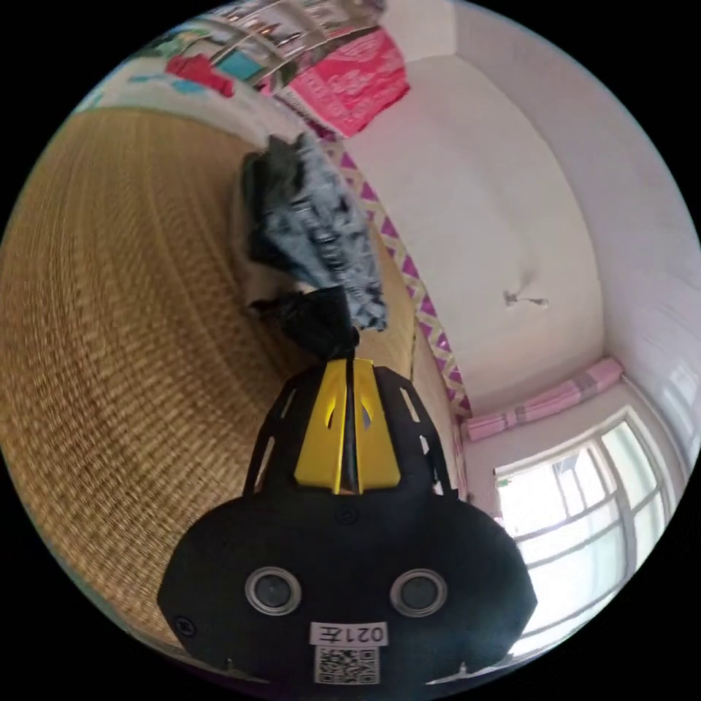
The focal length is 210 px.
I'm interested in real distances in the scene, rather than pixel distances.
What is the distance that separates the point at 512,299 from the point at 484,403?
1827 millimetres

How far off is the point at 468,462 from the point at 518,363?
1.775m

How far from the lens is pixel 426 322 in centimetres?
283.9

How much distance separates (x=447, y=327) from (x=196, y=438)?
3109mm

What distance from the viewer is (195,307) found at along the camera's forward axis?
0.288 metres

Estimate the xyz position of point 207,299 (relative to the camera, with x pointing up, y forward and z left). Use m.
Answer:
(0.107, 0.313, 0.264)

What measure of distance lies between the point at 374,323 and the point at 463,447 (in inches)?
131.29

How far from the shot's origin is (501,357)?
108.06 inches

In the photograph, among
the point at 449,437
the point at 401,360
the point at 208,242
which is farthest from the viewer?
the point at 449,437

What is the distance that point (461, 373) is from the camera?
3.063m

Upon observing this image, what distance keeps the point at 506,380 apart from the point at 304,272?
12.033 ft

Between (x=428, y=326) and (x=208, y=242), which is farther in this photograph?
(x=428, y=326)

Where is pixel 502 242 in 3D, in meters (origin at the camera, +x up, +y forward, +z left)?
(1.512, 2.027, -1.989)

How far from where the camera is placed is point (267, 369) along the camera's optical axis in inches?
15.11

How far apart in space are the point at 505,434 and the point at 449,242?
10.017 feet

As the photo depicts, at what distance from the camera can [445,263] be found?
7.944ft

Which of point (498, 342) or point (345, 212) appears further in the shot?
point (498, 342)

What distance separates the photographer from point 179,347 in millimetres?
248

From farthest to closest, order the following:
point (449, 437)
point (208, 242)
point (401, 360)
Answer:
point (449, 437) → point (401, 360) → point (208, 242)

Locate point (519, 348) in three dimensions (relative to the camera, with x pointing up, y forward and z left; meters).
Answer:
(0.139, 2.584, -2.613)

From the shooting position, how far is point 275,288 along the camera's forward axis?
1.302 ft

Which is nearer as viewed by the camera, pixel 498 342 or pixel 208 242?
pixel 208 242

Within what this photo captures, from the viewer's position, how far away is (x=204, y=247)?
1.069ft
